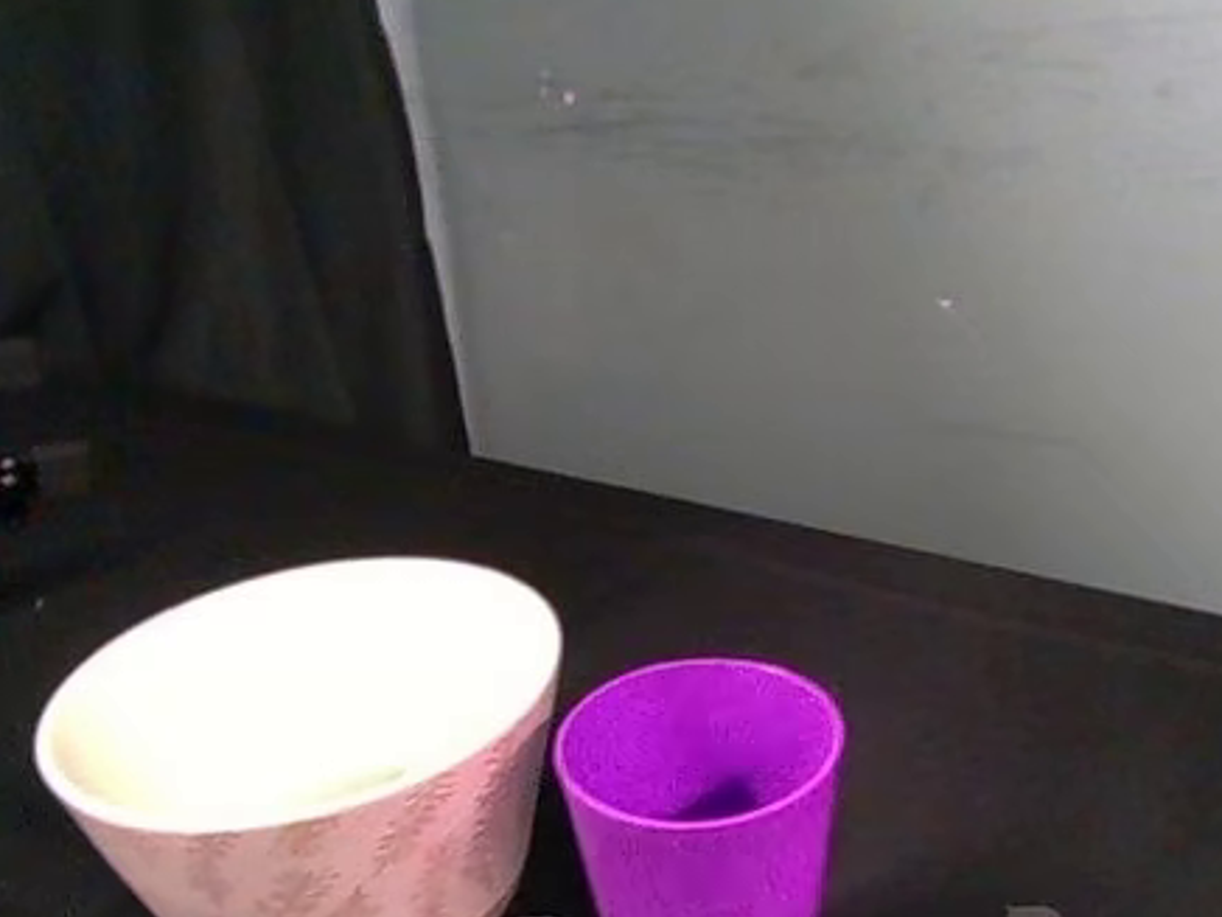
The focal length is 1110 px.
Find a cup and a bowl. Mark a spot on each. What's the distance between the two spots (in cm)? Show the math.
Cup: at (702, 893), depth ≈ 22.7 cm
Bowl: at (343, 851), depth ≈ 24.2 cm
Gap across the image ≈ 7.9 cm
Depth gap = 24.2 - 22.7 = 1.5 cm
Straight-line distance = √(gap across the image² + depth gap²) = √(7.9² + 1.5²) = 8.0 cm
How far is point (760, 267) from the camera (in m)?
0.832
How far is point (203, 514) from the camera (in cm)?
59.4
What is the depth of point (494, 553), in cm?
53.1
